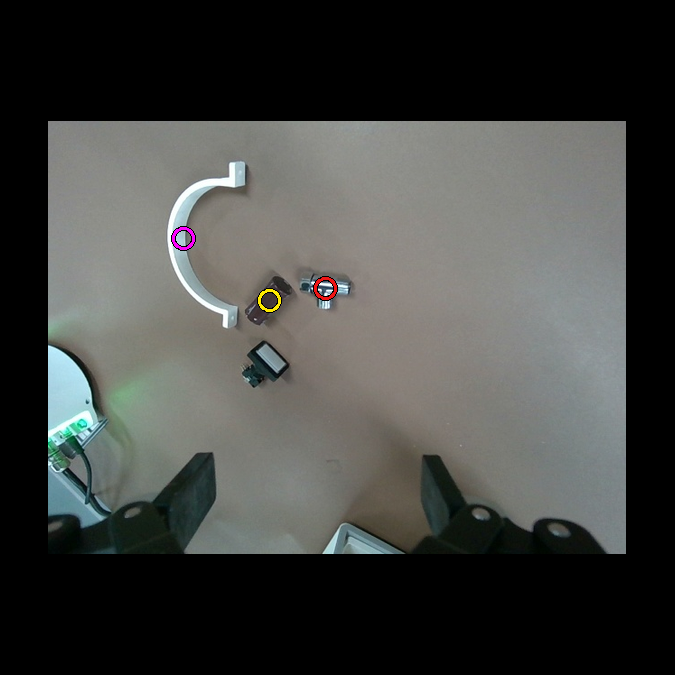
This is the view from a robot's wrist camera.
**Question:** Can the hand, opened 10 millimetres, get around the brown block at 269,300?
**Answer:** no

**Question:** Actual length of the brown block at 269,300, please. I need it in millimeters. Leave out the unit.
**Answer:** 65

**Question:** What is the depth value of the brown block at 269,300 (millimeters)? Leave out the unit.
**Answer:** 426

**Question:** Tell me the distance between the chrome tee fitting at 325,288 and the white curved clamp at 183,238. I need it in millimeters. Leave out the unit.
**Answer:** 203

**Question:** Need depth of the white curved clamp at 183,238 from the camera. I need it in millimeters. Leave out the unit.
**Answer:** 450

